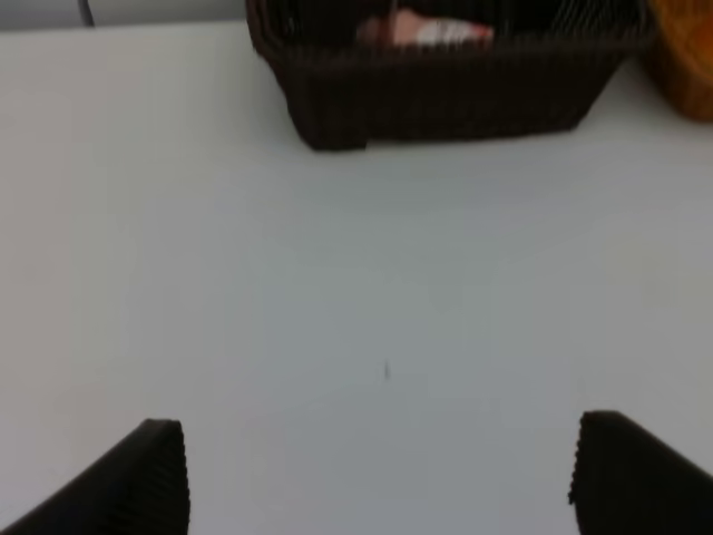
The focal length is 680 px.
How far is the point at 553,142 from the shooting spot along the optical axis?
552 mm

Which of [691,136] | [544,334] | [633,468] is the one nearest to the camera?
[633,468]

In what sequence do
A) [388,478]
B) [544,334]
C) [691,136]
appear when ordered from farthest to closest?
1. [691,136]
2. [544,334]
3. [388,478]

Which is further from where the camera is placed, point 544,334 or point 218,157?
point 218,157

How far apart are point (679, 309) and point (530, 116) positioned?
181 mm

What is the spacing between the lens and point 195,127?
550 mm

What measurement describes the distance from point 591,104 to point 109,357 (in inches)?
15.45

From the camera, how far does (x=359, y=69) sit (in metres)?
0.46

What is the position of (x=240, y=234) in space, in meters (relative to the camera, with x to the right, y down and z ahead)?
(-0.082, -0.021, 0.483)

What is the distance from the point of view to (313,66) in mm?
449

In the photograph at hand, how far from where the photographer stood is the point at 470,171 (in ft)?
1.74

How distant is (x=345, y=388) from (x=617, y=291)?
19.9 centimetres

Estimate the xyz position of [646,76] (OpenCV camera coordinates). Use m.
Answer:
(0.258, -0.167, 0.606)

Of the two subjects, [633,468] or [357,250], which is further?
[357,250]

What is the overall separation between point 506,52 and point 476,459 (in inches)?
10.35

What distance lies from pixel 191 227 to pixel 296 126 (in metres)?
0.12

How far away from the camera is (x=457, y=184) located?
0.52 m

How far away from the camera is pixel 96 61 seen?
596mm

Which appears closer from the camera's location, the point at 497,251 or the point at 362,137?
the point at 497,251

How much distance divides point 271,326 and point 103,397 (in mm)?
108

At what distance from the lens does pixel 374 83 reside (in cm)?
47.6

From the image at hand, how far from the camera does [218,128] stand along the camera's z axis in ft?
1.80

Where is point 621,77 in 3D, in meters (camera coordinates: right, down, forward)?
(0.235, -0.165, 0.605)
